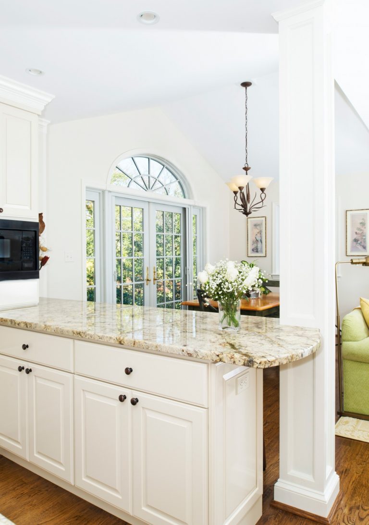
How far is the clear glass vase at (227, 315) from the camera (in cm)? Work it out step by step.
Endpoints: (229, 301), (229, 330)
Physical size ≈ 13.9 cm
Size in the image = 330 - 301 = 29 px
Focal length ≈ 390 px
Depth = focal length * physical size / size in the image = 390 * 13.9 / 29 = 186.9 cm
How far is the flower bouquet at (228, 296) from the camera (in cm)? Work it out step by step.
Endpoints: (231, 260), (231, 329)
Physical size ≈ 32.7 cm
Size in the image = 329 - 260 = 69 px
Depth = focal length * physical size / size in the image = 390 * 32.7 / 69 = 184.8 cm
